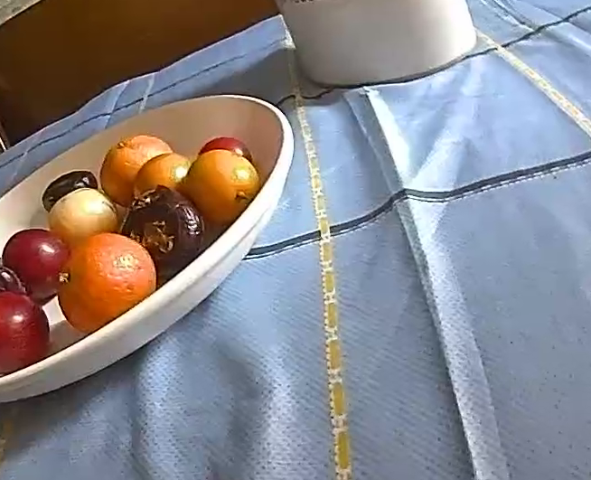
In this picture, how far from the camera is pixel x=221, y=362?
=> 21.5 centimetres
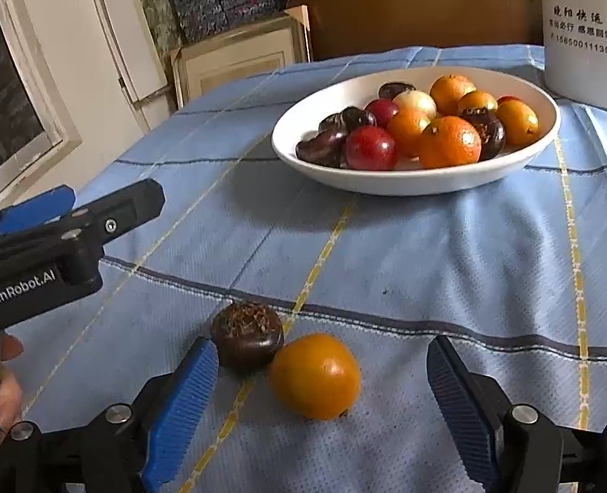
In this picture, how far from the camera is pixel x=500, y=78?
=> 31.1 centimetres
